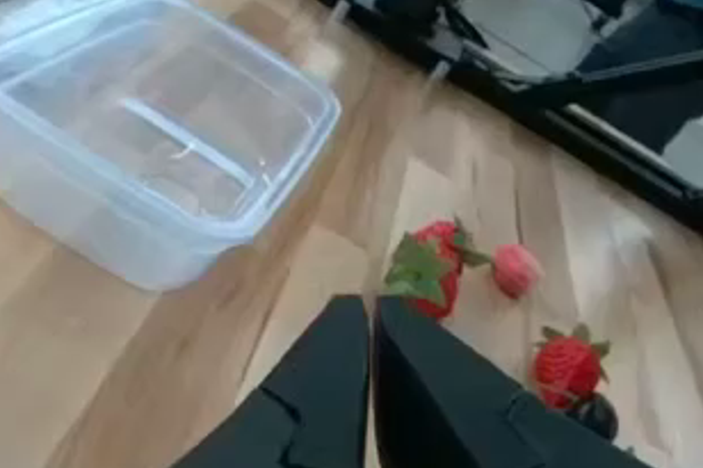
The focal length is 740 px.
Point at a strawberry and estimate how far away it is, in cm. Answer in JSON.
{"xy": [569, 373], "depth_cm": 36.5}
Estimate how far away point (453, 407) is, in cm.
7.1
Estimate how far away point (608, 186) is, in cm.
69.8
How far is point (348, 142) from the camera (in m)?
0.491
